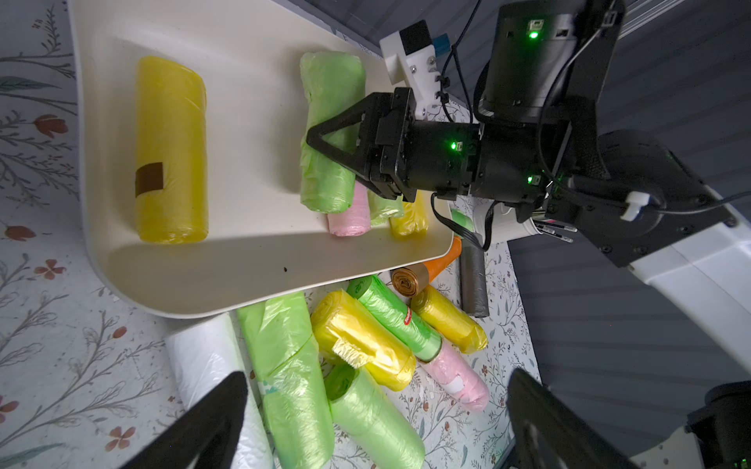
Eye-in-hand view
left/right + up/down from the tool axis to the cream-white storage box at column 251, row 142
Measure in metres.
0.130 meters left / 0.044 meters up
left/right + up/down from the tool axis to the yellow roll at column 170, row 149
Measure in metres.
0.148 meters left / 0.053 meters up
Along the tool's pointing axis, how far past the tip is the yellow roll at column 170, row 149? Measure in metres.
0.134 meters
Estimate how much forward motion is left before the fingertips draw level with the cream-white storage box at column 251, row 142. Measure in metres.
0.228 meters
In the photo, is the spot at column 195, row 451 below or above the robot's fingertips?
below
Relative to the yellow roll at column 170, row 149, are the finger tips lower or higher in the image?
lower
